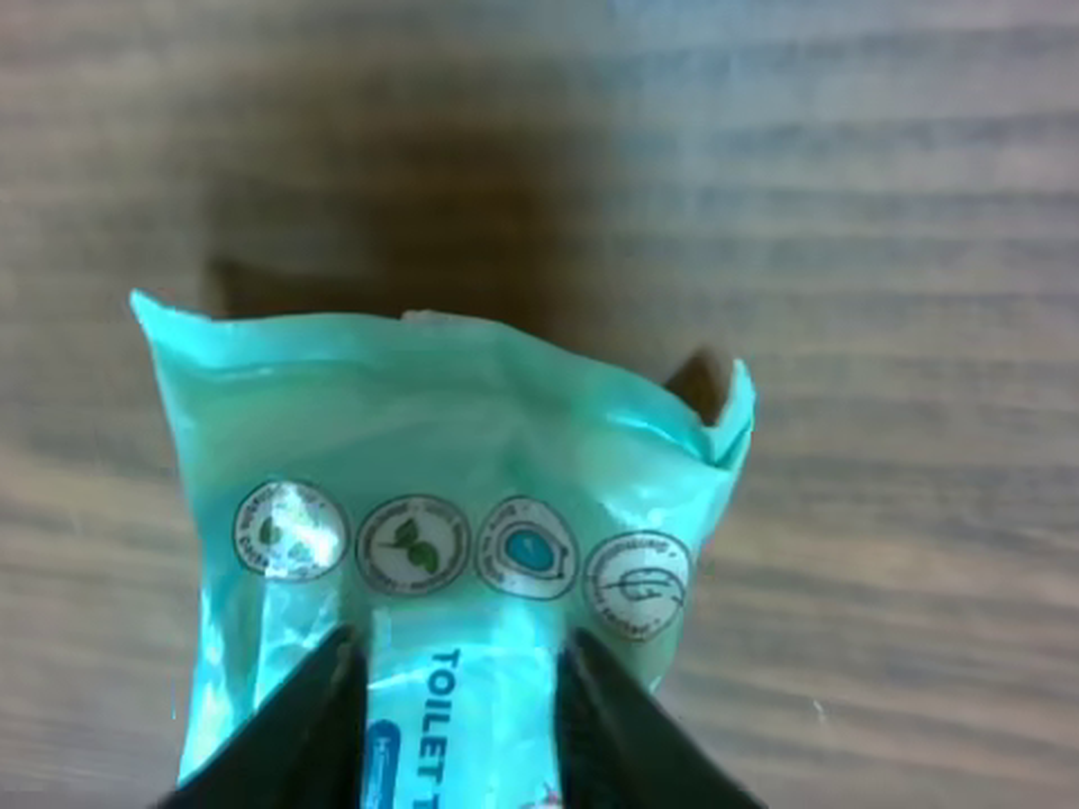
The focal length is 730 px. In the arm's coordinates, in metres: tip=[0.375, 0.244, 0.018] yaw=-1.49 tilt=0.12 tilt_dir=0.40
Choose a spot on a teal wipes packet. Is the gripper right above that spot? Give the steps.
Teal wipes packet: at (443, 470)
Going straight down, the gripper lands at: (454, 669)
Offset right in the image ~ -0.001 m
Offset up in the image ~ 0.026 m
Image right, in the arm's axes = (cos(yaw), sin(yaw)) = (cos(-1.49), sin(-1.49)) = (0.081, -0.997)
Image up, in the arm's axes = (-sin(yaw), cos(yaw)) = (0.997, 0.081)
Move = offset right * image right + offset up * image up = -0.001 * (0.081, -0.997) + 0.026 * (0.997, 0.081) = (0.026, 0.003) m
New position = tip + move = (0.375, 0.244) + (0.026, 0.003) = (0.401, 0.247) m
Length of the move = sqrt(0.026**2 + 0.003**2) = 0.026 m
Lined up (within 0.02 m)? 0.026 >= 0.02, so no
